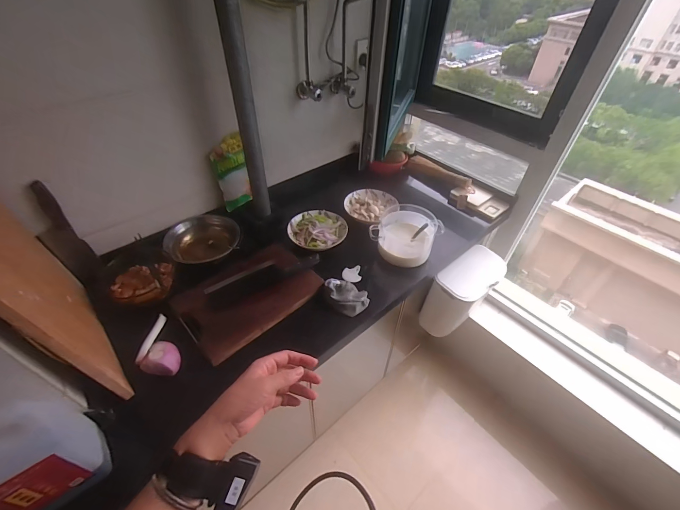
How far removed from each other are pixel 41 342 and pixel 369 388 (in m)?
1.094

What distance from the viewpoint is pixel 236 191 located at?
1.001 meters

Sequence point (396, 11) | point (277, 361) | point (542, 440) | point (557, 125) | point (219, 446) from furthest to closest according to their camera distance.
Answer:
point (542, 440), point (557, 125), point (396, 11), point (277, 361), point (219, 446)

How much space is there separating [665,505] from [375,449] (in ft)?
3.235

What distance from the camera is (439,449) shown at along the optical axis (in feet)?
4.200

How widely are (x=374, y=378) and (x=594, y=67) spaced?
1.220 meters

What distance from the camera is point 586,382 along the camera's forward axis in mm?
1221

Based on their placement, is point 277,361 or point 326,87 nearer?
point 277,361

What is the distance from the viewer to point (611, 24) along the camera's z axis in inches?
30.37

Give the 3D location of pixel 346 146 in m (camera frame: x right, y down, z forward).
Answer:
(0.023, -0.402, 1.195)

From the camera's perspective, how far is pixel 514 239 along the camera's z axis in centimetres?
117.0

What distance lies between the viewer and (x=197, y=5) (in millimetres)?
794

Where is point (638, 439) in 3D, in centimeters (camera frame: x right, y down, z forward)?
(100.7, 62.2, 108.8)

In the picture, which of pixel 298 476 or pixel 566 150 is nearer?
pixel 566 150

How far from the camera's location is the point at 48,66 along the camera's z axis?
700mm

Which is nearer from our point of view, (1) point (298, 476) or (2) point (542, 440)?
(1) point (298, 476)

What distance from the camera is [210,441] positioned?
35.8 cm

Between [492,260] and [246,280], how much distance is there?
77.5cm

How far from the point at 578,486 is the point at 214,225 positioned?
1.768 m

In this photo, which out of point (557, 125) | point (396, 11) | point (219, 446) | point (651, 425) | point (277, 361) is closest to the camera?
point (219, 446)

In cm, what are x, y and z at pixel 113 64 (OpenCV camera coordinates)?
(-61.9, -52.0, 88.2)

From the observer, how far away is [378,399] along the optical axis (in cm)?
132.2

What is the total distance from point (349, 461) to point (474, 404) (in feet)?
2.323
